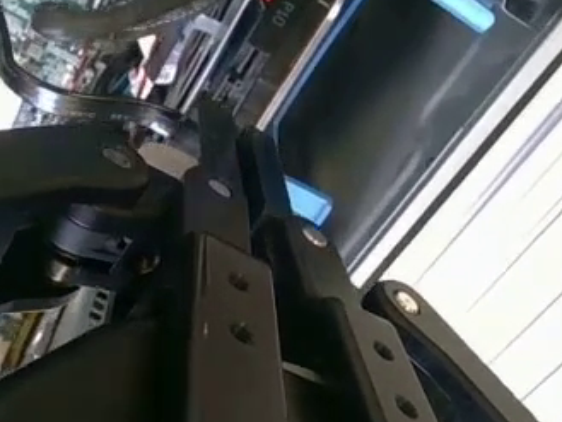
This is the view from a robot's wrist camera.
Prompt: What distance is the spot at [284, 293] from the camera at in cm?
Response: Around 11.7 centimeters

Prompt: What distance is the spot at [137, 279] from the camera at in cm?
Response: Around 11.1 centimeters

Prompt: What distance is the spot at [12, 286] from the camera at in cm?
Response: Around 10.0 centimeters

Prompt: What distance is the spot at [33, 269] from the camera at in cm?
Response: Around 10.3 centimeters

